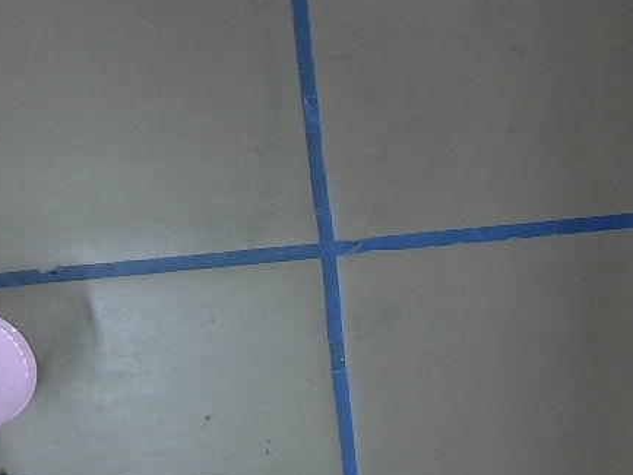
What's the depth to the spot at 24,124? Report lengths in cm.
approximately 45.0 cm

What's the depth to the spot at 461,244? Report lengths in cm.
approximately 43.7 cm

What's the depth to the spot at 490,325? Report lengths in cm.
approximately 44.5 cm

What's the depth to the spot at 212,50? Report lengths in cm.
approximately 43.0 cm

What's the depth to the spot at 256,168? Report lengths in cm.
approximately 44.1 cm

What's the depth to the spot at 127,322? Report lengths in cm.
approximately 46.7 cm

